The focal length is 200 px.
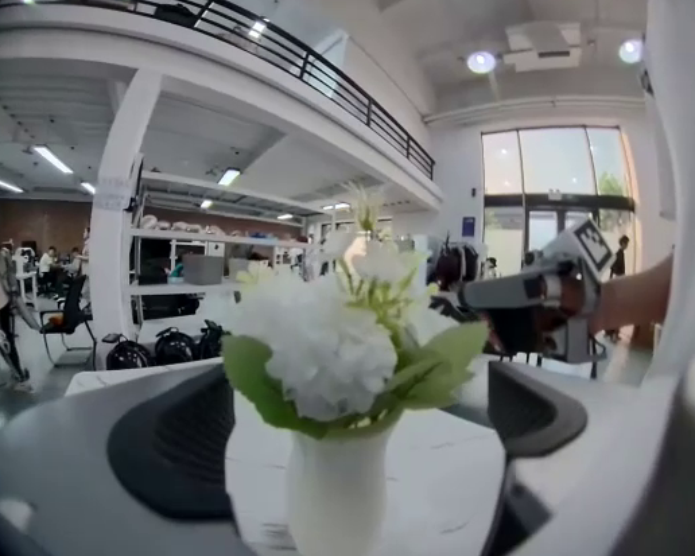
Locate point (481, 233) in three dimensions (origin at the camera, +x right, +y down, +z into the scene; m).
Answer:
(3.031, -1.003, 3.975)

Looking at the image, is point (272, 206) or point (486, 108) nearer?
point (272, 206)

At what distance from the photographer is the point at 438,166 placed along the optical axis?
175.16 inches

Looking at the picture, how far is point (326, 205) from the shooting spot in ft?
16.506

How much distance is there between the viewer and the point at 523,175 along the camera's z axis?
326.9 cm

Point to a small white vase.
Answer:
(336, 490)

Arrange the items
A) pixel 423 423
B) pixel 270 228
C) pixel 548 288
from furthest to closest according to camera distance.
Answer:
pixel 270 228 > pixel 423 423 > pixel 548 288

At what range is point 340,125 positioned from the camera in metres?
2.113

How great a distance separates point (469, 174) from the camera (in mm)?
4007

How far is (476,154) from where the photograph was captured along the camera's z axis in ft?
12.590

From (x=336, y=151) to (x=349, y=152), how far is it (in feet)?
0.563

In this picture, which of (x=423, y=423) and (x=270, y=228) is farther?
(x=270, y=228)

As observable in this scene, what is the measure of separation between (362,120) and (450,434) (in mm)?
3752

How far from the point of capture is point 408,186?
11.221ft

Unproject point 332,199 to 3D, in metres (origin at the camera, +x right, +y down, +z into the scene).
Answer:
(-0.410, -1.965, 4.912)

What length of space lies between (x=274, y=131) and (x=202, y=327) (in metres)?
2.454

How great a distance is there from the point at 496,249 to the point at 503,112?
3.312m

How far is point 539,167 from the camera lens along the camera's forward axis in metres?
2.997
